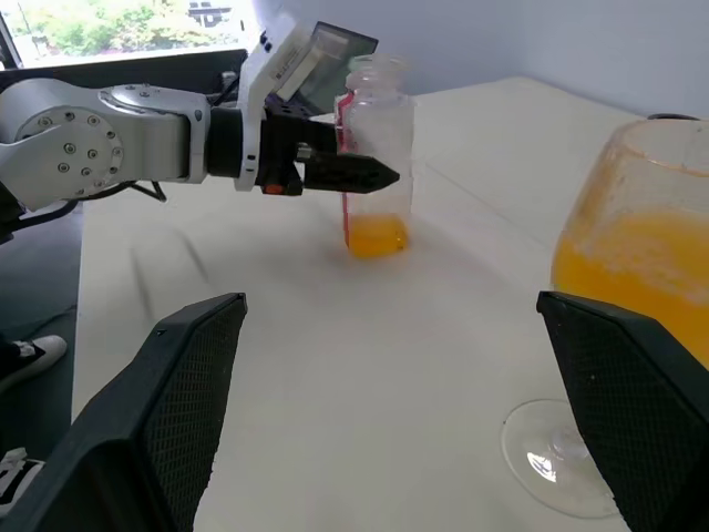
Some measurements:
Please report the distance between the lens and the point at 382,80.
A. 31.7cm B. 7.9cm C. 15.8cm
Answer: A
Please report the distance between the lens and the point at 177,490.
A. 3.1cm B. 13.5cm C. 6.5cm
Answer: C
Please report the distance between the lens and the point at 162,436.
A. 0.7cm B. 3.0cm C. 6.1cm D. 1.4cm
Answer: C
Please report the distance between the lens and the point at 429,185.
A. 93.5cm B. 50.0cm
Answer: B
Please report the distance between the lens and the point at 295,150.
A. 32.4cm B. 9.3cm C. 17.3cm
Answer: A
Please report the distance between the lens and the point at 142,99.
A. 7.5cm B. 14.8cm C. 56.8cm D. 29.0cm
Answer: D
